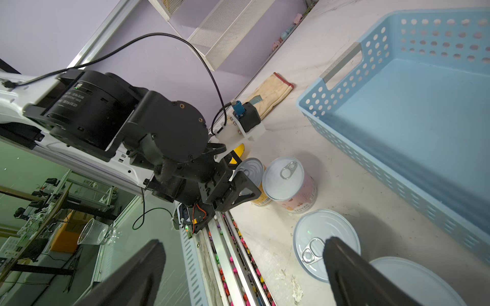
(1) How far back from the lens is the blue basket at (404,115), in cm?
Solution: 27.2cm
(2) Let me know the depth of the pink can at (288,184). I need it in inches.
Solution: 10.8in
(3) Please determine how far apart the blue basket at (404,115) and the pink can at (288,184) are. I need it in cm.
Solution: 21.0cm
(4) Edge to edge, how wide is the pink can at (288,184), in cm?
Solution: 6.5cm
